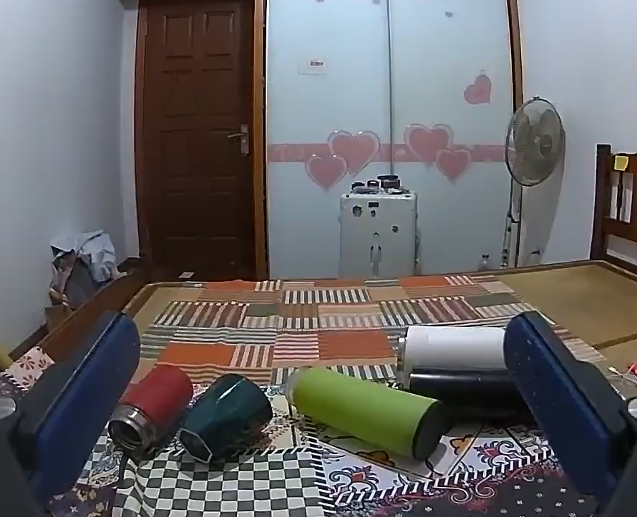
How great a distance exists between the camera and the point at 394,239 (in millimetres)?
2051

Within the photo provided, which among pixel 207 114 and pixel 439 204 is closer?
pixel 439 204

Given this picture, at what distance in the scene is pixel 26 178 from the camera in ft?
5.25

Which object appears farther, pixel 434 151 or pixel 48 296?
pixel 434 151

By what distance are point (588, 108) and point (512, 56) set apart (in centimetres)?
75.7

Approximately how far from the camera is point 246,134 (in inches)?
111.90

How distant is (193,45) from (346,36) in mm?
1161

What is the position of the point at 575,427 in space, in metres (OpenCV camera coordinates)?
(0.053, 0.038, 0.076)

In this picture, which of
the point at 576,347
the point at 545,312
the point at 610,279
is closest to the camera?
the point at 576,347

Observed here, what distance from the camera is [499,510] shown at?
31.5cm

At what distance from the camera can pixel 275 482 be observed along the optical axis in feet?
1.25

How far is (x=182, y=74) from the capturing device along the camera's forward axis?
107.31 inches

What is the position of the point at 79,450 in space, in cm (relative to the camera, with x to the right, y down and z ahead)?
(-5.1, 4.4, 8.0)

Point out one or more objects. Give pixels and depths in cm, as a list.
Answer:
- black cup [459, 390]: 44.5 cm
- red cup [152, 405]: 42.8 cm
- lime green cup [367, 412]: 42.3 cm
- white cup [453, 347]: 50.5 cm
- dark green cup [226, 417]: 40.8 cm

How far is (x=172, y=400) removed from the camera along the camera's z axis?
455mm

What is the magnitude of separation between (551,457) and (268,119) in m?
2.19

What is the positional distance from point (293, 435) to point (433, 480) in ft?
0.54

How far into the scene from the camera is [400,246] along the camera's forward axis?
205.9cm
